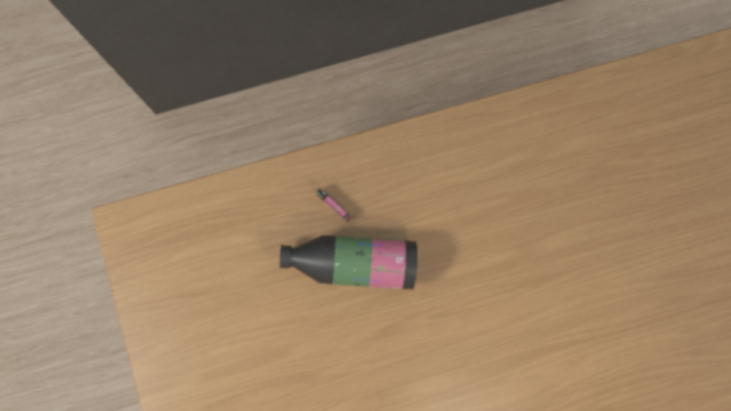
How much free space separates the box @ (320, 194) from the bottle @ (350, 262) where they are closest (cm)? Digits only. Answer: 2
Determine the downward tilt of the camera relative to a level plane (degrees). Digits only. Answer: 82
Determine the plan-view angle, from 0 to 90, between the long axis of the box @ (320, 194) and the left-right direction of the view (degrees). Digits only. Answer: 42
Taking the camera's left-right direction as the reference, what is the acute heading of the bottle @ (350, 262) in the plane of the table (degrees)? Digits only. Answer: 3
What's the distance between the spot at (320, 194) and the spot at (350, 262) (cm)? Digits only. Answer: 11
